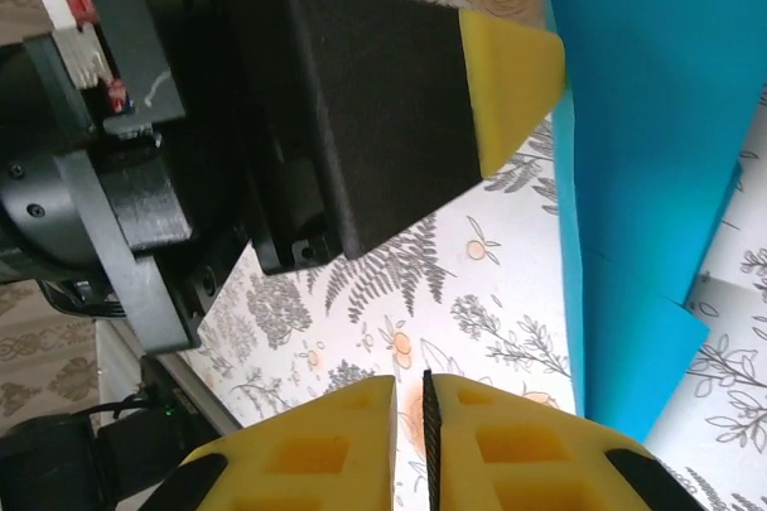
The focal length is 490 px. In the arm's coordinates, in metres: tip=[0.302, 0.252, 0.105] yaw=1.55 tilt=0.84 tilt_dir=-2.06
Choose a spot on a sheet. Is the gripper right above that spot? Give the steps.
Sheet: pixel (655, 158)
Spot straight below the gripper: (608, 297)
Gap right in the picture ≈ 0.013 m
Gap up in the picture ≈ 0.043 m
Picture right, in the arm's axes = (cos(yaw), sin(yaw)) = (cos(1.55), sin(1.55)) = (0.021, 1.000)
Picture up, in the arm's axes = (-sin(yaw), cos(yaw)) = (-1.000, 0.021)
Move = gap right × picture right + gap up × picture up = 0.013 × (0.021, 1.000) + 0.043 × (-1.000, 0.021) = (-0.043, 0.014) m
New position = tip + move = (0.302, 0.252) + (-0.043, 0.014) = (0.259, 0.266) m
Length of the move = √((-0.043)² + 0.014²) = 0.045 m
Lined up (within 0.02 m)? 0.045 ≥ 0.02, so no
